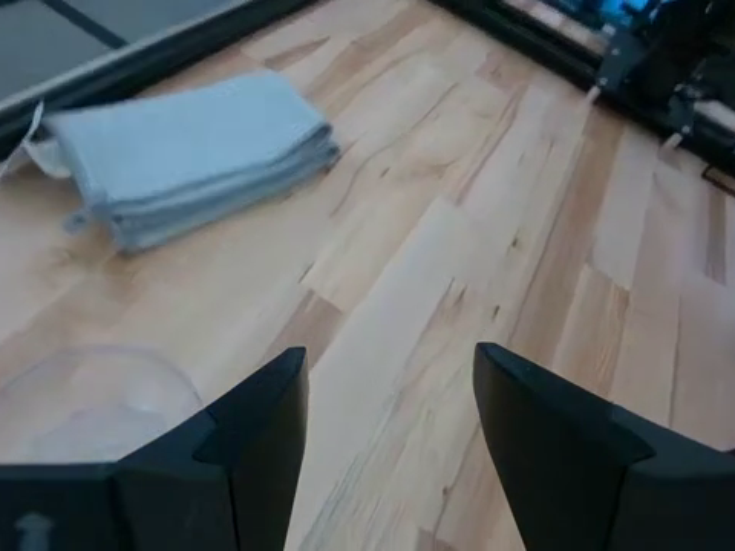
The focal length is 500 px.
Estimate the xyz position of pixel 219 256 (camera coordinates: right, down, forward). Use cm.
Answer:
(-9.2, -1.2, 30.5)

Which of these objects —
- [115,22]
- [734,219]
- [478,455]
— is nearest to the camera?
[478,455]

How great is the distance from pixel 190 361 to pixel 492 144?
0.349 m

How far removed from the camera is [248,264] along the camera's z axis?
309 mm

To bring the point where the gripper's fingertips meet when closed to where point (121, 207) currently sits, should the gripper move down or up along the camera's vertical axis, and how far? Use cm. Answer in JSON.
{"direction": "up", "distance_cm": 5.9}

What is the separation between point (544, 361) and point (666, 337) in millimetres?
127

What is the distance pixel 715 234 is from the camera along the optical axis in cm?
51.4

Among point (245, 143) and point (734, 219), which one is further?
point (734, 219)

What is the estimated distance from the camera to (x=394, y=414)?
28.3cm

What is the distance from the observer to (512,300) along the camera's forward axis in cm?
36.5

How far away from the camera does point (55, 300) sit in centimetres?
25.5

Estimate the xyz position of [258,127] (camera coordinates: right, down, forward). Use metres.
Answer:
(-0.079, -0.106, 0.352)

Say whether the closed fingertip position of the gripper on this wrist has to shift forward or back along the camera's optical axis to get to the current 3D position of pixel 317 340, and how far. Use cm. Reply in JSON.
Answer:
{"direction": "forward", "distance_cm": 18.4}

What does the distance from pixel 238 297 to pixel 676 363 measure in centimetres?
32.8

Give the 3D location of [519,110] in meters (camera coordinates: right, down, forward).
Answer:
(0.160, -0.174, 0.533)

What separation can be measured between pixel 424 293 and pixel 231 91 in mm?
206

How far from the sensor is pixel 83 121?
11.56 inches

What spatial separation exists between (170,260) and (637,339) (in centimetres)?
34.2

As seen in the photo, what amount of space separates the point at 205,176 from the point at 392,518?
228 mm

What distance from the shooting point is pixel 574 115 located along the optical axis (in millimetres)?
567

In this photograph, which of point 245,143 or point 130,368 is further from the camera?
point 245,143

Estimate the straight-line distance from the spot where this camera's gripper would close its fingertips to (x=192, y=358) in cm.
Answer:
18.4

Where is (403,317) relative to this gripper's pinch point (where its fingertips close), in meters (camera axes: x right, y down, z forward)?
(0.018, 0.007, 0.215)

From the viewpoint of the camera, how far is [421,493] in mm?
261

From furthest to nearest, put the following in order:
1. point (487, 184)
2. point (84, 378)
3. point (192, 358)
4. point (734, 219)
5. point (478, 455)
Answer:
point (734, 219) > point (487, 184) > point (478, 455) > point (192, 358) > point (84, 378)

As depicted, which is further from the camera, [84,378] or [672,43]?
[672,43]

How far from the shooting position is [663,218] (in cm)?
50.0
